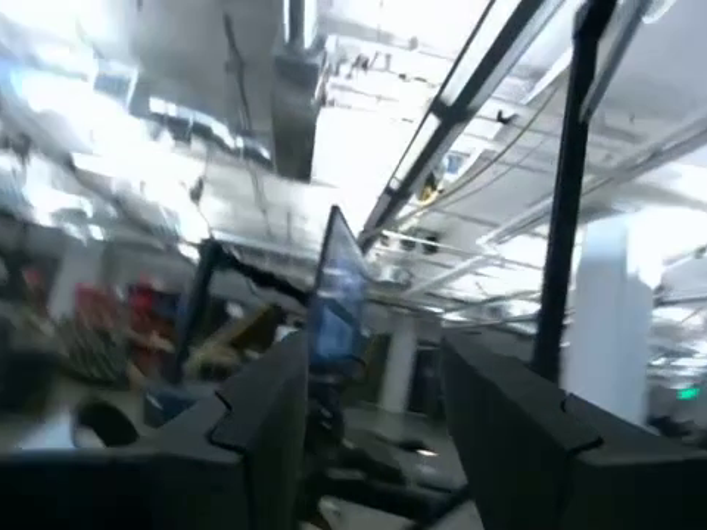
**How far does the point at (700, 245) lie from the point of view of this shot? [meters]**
about 3.87 m

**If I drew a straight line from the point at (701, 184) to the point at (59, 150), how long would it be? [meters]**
about 4.94 m

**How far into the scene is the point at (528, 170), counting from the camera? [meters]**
about 3.48 m

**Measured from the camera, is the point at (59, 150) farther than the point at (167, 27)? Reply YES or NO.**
YES

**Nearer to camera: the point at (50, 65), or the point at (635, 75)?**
the point at (635, 75)

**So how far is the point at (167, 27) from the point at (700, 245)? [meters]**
about 4.18 m

